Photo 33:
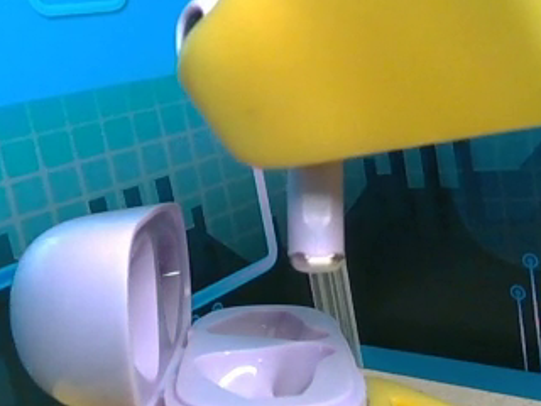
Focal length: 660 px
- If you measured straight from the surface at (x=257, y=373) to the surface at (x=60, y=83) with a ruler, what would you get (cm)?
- 61.0cm.
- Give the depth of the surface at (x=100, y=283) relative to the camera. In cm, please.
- 6.2cm.
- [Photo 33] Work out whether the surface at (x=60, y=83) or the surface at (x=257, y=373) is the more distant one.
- The surface at (x=60, y=83).
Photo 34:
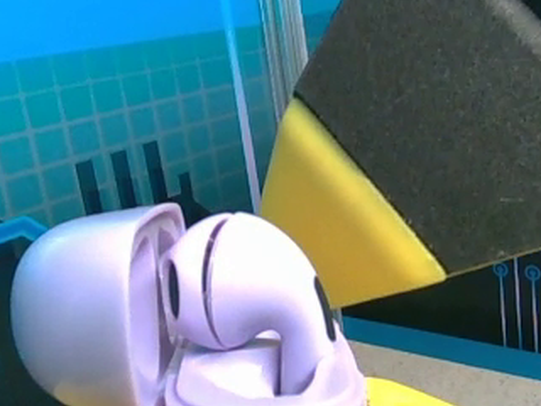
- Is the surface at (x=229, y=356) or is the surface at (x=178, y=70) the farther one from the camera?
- The surface at (x=178, y=70).
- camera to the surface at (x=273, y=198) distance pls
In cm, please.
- 10.8cm.
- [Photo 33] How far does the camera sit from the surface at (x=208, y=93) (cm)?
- 6.7cm.
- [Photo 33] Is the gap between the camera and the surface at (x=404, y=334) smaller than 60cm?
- No.
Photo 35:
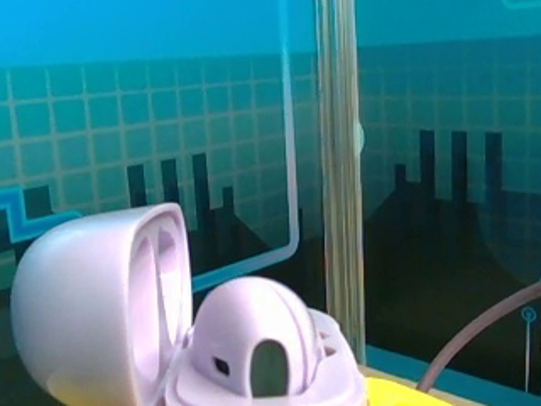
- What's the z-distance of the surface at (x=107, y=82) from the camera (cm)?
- 64.7cm.
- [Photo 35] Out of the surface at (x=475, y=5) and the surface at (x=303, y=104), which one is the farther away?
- The surface at (x=303, y=104).
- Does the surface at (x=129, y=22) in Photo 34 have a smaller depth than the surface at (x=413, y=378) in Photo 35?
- Yes.
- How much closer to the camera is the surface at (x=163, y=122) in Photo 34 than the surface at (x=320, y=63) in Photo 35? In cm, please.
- 14.0cm.
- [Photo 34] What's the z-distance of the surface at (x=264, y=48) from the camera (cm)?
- 83.8cm.
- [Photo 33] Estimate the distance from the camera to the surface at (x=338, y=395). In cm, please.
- 6.0cm.
